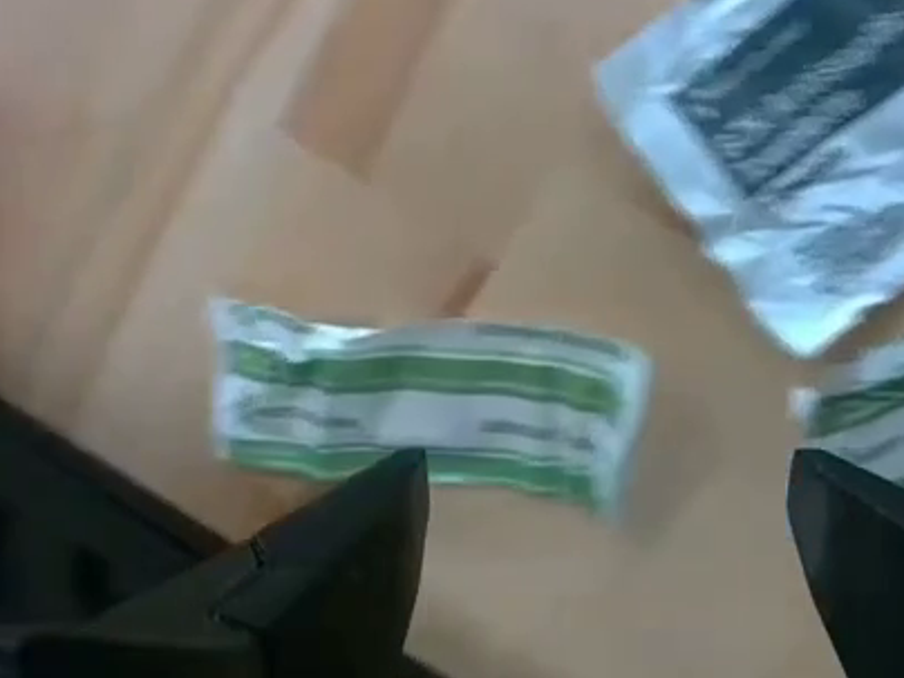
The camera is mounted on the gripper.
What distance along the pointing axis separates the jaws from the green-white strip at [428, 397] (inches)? 1.0in
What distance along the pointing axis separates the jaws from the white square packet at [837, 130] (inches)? 0.4in
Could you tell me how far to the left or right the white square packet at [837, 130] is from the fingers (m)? 0.032m to the right
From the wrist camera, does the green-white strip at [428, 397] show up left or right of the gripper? left
